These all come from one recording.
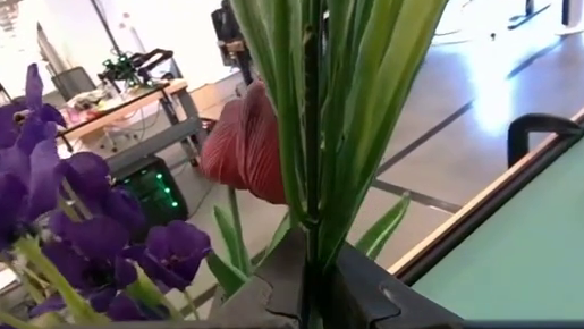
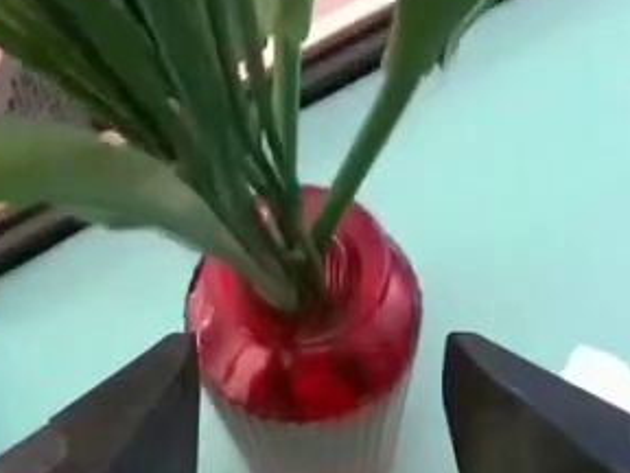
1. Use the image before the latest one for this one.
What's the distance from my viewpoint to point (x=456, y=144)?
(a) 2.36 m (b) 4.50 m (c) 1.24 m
(a) 2.36 m
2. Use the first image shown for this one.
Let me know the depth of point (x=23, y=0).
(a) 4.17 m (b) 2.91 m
(b) 2.91 m
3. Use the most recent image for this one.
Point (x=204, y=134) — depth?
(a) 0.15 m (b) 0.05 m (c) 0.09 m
(c) 0.09 m
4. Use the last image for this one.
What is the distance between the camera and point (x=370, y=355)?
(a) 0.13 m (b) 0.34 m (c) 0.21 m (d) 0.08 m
(a) 0.13 m
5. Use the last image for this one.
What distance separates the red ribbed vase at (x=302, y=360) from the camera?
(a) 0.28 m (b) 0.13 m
(b) 0.13 m
